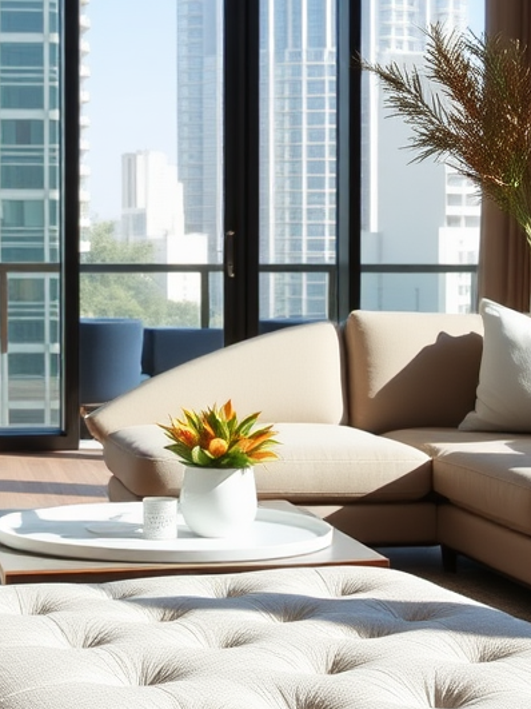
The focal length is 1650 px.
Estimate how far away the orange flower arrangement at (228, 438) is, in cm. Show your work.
Edges: (169, 450), (272, 425)
True span ≈ 20.7 cm
Apparent span = √((272 − 169)² + (450 − 425)²) = 106 px
Distance = focal length × true span / apparent span = 1650 × 20.7 / 106 = 322.2 cm
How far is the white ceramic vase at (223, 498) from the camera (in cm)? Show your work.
Edges: (179, 502), (257, 502)
True span ≈ 15.5 cm
Apparent span = 257 − 179 = 78 px
Distance = focal length × true span / apparent span = 1650 × 15.5 / 78 = 327.9 cm
